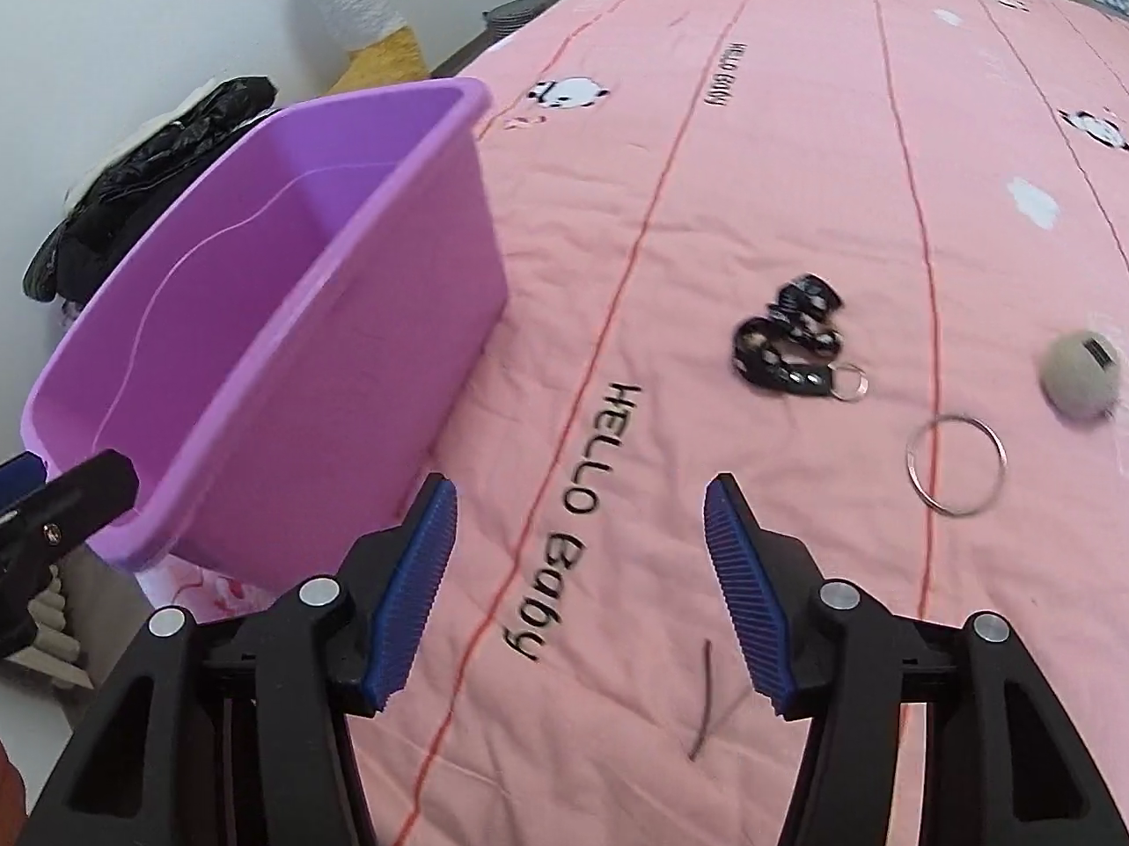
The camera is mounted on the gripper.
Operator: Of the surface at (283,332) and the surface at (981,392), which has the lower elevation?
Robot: surface at (981,392)
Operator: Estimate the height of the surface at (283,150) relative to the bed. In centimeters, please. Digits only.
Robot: 16
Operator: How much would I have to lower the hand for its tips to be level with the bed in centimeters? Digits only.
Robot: 19
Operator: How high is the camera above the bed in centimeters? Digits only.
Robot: 31
